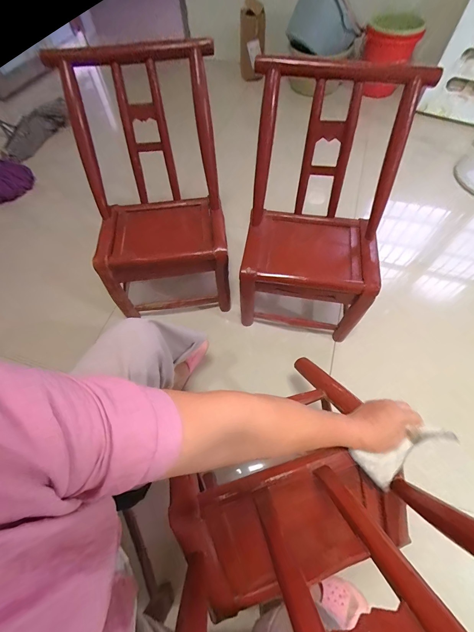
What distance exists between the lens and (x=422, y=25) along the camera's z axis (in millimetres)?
1565

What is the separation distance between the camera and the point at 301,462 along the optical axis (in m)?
0.442

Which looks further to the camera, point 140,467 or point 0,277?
point 0,277

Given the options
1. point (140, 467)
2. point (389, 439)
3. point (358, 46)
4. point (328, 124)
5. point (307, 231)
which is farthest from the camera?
point (358, 46)

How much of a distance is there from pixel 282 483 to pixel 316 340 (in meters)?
0.596

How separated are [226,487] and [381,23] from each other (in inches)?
92.35

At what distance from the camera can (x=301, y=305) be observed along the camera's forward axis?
1005 mm

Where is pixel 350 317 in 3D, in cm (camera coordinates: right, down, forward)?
(33.2, 0.4, 82.0)

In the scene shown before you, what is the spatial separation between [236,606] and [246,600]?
0.020 m

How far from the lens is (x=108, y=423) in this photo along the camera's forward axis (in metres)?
0.198

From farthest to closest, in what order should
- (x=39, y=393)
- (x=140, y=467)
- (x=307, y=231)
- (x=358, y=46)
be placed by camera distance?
(x=358, y=46), (x=307, y=231), (x=140, y=467), (x=39, y=393)

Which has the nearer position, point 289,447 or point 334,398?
point 289,447

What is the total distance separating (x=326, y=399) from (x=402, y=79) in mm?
689

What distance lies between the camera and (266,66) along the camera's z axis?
602mm

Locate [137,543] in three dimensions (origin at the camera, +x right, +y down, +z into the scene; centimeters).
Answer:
(-24.1, 55.0, 67.7)

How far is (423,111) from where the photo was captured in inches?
62.71

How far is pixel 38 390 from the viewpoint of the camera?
17.4 cm

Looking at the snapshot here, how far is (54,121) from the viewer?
138.2 centimetres

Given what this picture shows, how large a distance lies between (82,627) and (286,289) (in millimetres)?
687

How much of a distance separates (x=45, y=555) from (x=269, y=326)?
0.851 metres

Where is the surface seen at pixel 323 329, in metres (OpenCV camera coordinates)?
(0.297, 0.047, 0.961)

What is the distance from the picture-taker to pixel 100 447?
7.60 inches

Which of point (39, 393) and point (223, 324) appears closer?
point (39, 393)
